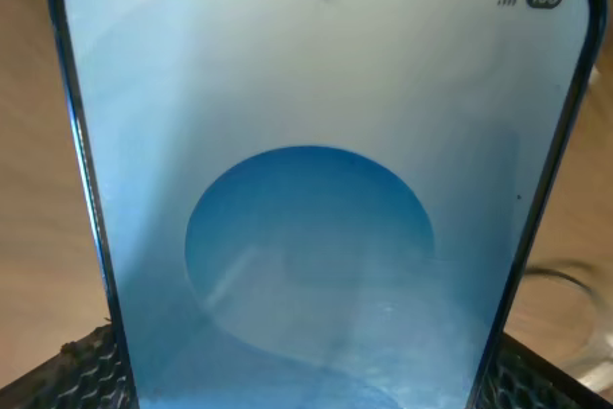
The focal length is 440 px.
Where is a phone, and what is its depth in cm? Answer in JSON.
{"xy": [325, 101], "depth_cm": 6.5}
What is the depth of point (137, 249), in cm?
7.8
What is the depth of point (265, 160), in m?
0.069
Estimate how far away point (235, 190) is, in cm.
7.2
